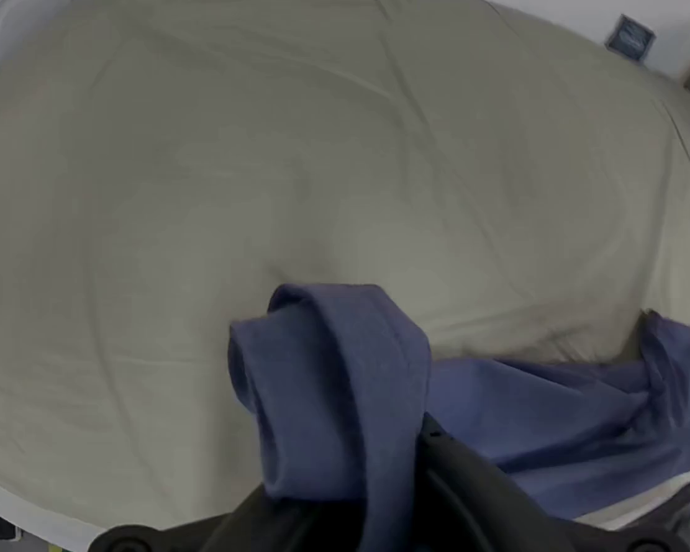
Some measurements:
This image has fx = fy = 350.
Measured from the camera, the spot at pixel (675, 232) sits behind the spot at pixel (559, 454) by 7 inches.
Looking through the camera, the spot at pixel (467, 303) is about 11 inches away.
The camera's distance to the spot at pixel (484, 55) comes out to 20 inches.
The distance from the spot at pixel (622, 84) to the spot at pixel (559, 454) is 34 inches.
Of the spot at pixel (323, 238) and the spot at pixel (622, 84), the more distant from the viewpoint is the spot at pixel (622, 84).
